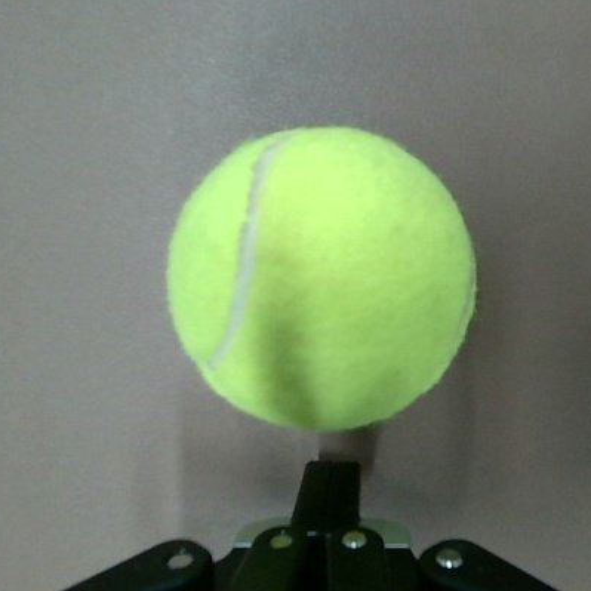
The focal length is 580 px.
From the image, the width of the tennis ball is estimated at 0.062m.
